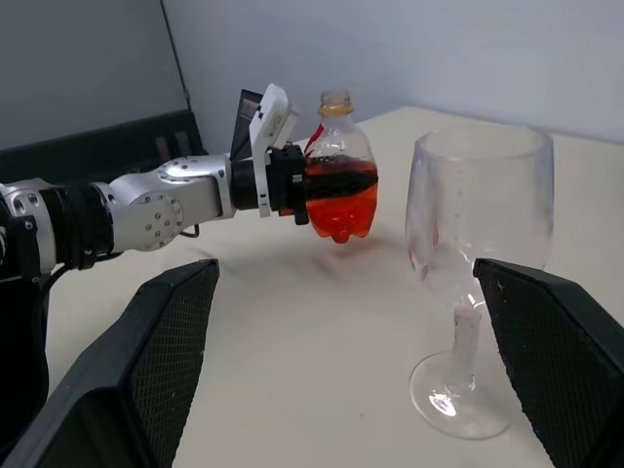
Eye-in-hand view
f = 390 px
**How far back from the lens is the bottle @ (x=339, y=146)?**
365 millimetres

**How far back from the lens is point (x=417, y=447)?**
237 millimetres

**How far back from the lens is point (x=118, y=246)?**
323 millimetres

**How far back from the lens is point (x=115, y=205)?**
316 millimetres

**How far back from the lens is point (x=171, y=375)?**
70 millimetres

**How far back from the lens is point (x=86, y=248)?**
305 millimetres

